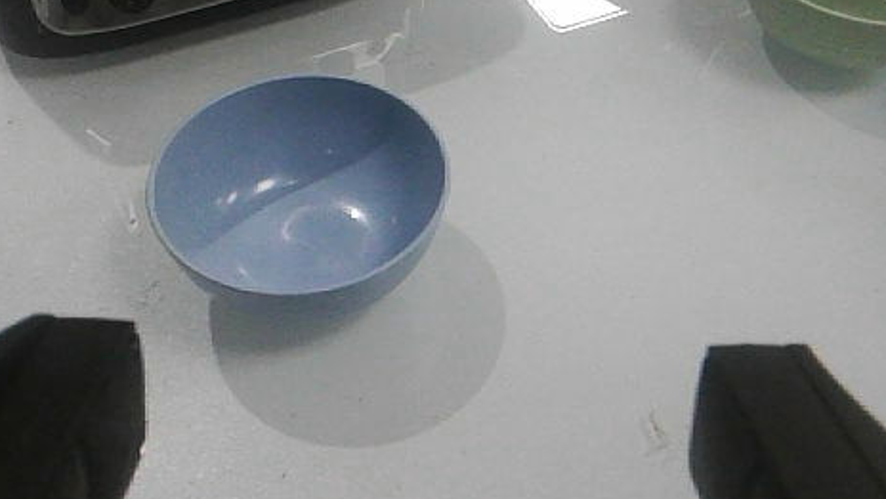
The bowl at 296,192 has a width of 131 millimeters.
